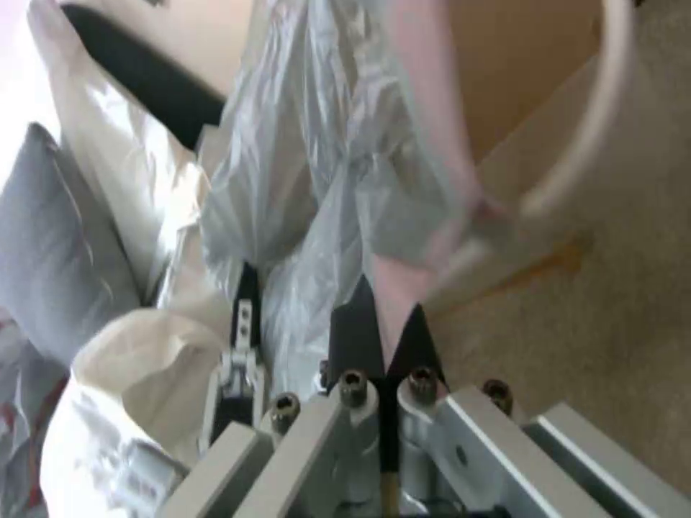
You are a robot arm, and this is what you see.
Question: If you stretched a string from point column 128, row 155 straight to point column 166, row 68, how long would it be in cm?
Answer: 16.6

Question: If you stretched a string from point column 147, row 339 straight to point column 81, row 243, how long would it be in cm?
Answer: 26.6

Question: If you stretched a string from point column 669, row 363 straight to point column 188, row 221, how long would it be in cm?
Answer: 77.3

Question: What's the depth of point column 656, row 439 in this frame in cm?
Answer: 45.3

